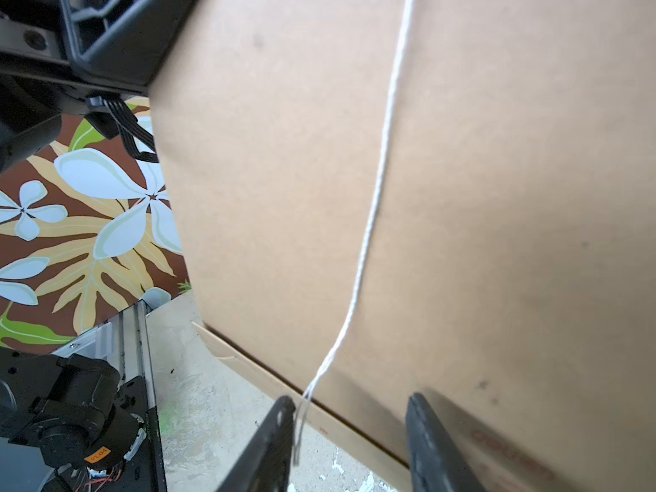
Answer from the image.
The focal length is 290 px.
Along the camera's viewing axis, point (197, 413) is 435 mm out.
The distance between the lens and point (455, 319) is 82 mm.
Ranking point (101, 55) and point (333, 427) by depth, the farther comes out as point (333, 427).
The camera is separated from point (70, 71) by 118 mm.
Point (542, 268) is at a depth of 64 mm.
The distance between the camera and point (631, 451) comes out to 67 mm.
The distance separating point (631, 451) and point (333, 427) is roughly 111 mm.
The distance separating point (70, 71) and point (101, 55) is roughly 29 mm.
